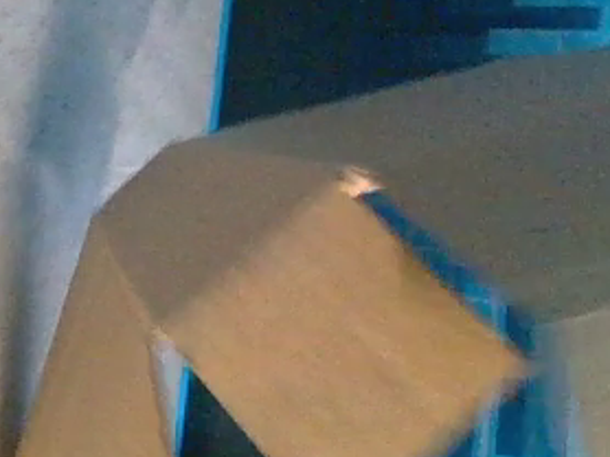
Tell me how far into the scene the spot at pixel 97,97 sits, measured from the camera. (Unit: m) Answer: 0.409 m
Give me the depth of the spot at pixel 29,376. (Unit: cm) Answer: 34.7 cm
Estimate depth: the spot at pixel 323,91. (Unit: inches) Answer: 29.9 in
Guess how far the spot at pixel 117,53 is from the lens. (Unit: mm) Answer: 435 mm
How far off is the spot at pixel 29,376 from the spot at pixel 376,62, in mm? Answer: 493 mm
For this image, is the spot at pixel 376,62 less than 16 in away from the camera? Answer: Nope
